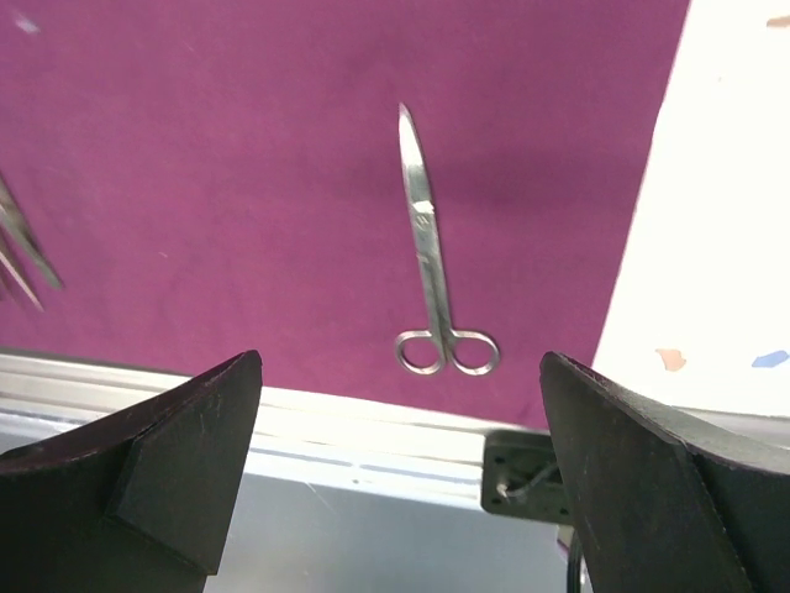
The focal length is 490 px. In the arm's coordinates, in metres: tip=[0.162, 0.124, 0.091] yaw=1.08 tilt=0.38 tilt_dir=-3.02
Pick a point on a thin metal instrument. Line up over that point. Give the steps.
Thin metal instrument: pixel (440, 332)
Where the gripper would land: (443, 246)
Error right in the picture: about 0.000 m
Error up in the picture: about -0.047 m
Picture right, in the arm's axes = (cos(yaw), sin(yaw)) = (cos(1.08), sin(1.08)) = (0.471, 0.882)
Picture up, in the arm's axes = (-sin(yaw), cos(yaw)) = (-0.882, 0.471)
Move = error right * picture right + error up * picture up = 0.000 * (0.471, 0.882) + (-0.047) * (-0.882, 0.471) = (0.041, -0.022) m
Target = tip + move = (0.162, 0.124) + (0.041, -0.022) = (0.203, 0.102) m
Length of the move = sqrt(0.041^2 + (-0.022)^2) = 0.047 m
Lined up before the move (within 0.02 m)? 0.047 >= 0.02, so no
